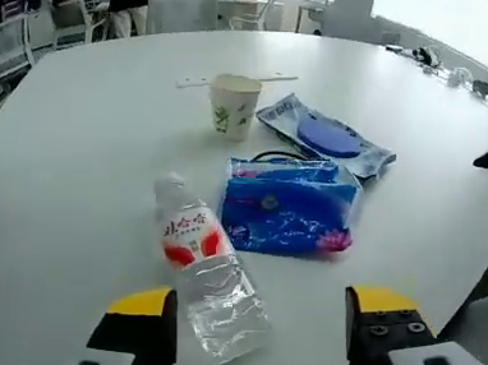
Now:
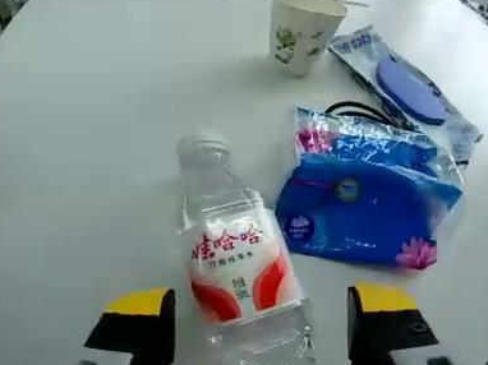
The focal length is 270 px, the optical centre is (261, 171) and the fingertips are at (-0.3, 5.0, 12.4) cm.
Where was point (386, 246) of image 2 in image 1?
[307, 238]
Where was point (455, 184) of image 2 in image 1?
[350, 184]
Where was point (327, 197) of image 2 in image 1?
[256, 209]
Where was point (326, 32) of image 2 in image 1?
[249, 105]
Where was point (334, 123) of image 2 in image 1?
[258, 163]
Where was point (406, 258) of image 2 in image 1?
[324, 244]
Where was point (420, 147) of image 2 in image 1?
[326, 170]
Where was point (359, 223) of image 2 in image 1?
[283, 224]
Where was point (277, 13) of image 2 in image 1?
[214, 96]
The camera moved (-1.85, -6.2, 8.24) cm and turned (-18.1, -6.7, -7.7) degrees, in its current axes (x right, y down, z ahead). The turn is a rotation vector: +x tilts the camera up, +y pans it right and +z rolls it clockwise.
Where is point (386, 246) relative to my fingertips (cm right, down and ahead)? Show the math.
Match in image 1: (307, 238)
Lens distortion: too large to triangulate
Depth by eye ≈ 17.0 cm
Right of the camera ≈ 8.8 cm
Down from the camera ≈ 5.3 cm
Offset = (right, down, depth) - fingertips = (8.8, 5.3, 17.0) - (-0.3, 5.0, 12.4) = (9.1, 0.3, 4.6) cm
Between the fingers? no
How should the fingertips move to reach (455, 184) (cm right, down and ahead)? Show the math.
Match in image 1: (350, 184)
Lens distortion: noticeable, but triangulation still works here
Without the rotation = (350, 184) rotated by (18.1, 6.7, 7.7) degrees = (393, 111)
Parallax in y = 111 - 184 = -73 px
Pixels from centre = 111 - 171 = -60 px
Depth = (focal length · move down - pixels from centre · move ahead) / parallax = (270 · (-6.2) - (-60) · 8.24) / (-73) = (-1674 - (-494.4)) / (-73) = -1179.6 / (-73) = 16.2 cm
Right of the camera ≈ 14.4 cm
Down from the camera ≈ 0.9 cm
Offset = (right, down, depth) - fingertips = (14.4, 0.9, 16.2) - (-0.3, 5.0, 12.4) = (14.7, -4.1, 3.8) cm
Between the fingers? no
